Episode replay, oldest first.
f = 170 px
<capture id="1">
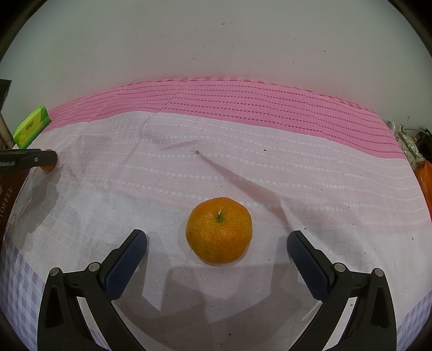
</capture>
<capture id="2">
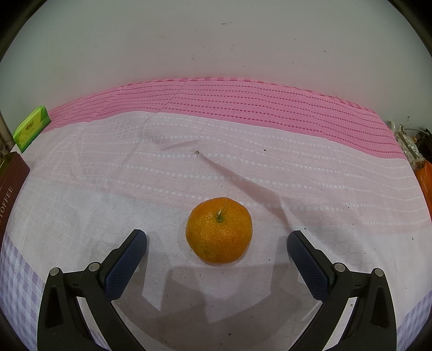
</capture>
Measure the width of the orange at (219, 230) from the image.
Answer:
roughly 4.1 cm
